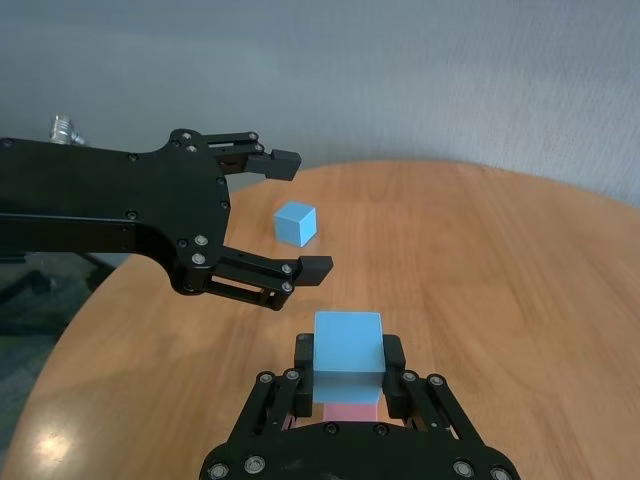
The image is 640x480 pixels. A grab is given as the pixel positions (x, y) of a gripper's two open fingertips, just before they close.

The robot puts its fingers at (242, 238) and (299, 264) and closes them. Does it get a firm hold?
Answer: No

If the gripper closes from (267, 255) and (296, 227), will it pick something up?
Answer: No

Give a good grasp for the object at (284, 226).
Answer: [[270, 219], [325, 241]]

